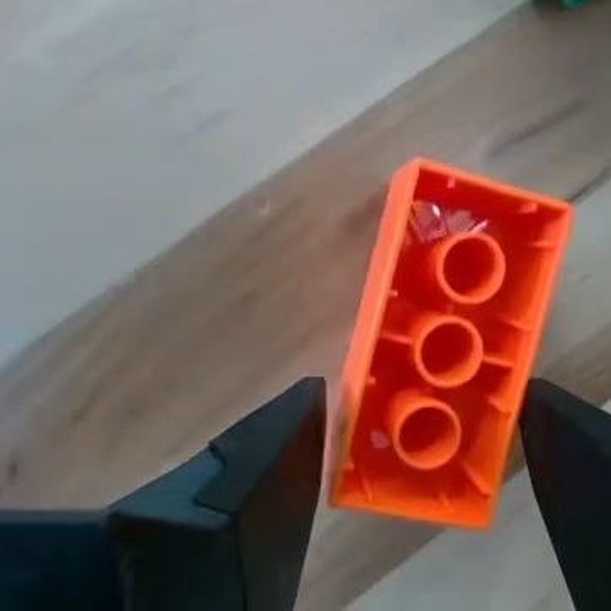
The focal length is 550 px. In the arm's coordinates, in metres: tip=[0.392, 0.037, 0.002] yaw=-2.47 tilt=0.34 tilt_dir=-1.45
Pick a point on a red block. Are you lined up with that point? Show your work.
Red block: at (450, 340)
Going straight down, the gripper lands at: (432, 406)
Gap right in the image ≈ 0.002 m
Gap up in the image ≈ 0.014 m
Image right, in the arm's axes = (cos(yaw), sin(yaw)) = (cos(-2.47), sin(-2.47)) = (-0.783, -0.622)
Image up, in the arm's axes = (-sin(yaw), cos(yaw)) = (0.622, -0.783)
Move = gap right × image right + gap up × image up = 0.002 × (-0.783, -0.622) + 0.014 × (0.622, -0.783) = (0.007, -0.012) m
Target = tip + move = (0.392, 0.037) + (0.007, -0.012) = (0.399, 0.025) m
Distance to move = √(0.007² + (-0.012)²) = 0.014 m
Lined up (within 0.02 m)? 0.014 < 0.02, so yes
